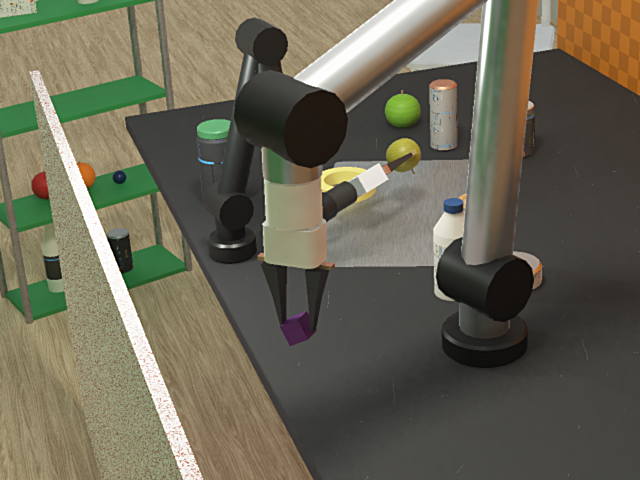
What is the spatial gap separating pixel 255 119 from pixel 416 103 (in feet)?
3.872

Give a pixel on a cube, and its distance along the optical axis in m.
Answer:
(297, 328), 1.618 m

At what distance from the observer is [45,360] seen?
341.1cm

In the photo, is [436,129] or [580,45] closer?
[436,129]

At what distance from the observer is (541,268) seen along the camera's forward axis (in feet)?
6.625

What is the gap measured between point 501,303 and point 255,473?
1.270 m

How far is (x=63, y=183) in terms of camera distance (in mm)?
2361

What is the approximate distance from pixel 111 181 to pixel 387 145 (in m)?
1.363

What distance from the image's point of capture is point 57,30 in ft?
20.314

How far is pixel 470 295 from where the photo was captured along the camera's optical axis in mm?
1786

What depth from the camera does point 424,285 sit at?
2053mm

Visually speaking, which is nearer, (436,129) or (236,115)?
(236,115)

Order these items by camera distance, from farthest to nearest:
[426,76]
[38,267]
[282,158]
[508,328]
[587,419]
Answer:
[38,267]
[426,76]
[508,328]
[587,419]
[282,158]

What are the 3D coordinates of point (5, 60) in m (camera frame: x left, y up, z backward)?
(1.408, 0.804, -5.807)

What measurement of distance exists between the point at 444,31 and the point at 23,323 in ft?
7.504

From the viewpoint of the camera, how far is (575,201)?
90.80 inches

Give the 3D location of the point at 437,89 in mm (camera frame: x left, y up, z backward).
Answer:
(-226, 289, -2493)

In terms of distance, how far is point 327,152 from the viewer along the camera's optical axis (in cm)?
151.9
